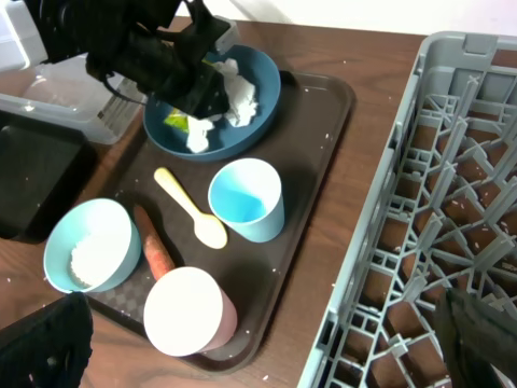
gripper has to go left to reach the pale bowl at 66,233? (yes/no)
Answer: yes
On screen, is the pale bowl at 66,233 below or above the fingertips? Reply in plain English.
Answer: The pale bowl at 66,233 appears above the fingertips in the picture.
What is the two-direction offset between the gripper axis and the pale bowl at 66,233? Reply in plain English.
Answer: The sideways and vertical offset from the gripper's axis to the pale bowl at 66,233 is 24.8 cm left and 16.4 cm down.
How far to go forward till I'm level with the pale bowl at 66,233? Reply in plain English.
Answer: The gripper's remaining advance to be level with the pale bowl at 66,233 is 31.4 cm.
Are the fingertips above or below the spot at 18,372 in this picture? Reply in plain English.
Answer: The fingertips appear above the spot at 18,372 in the picture.
